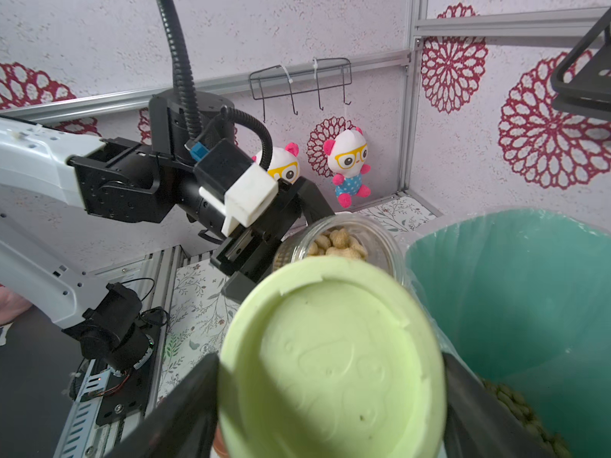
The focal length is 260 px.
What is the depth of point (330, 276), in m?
0.084
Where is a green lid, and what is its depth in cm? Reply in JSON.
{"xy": [330, 382], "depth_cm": 8.5}
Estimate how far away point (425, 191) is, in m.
0.819
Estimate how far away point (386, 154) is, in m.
0.827
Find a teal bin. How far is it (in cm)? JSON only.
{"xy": [564, 315], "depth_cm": 28.9}
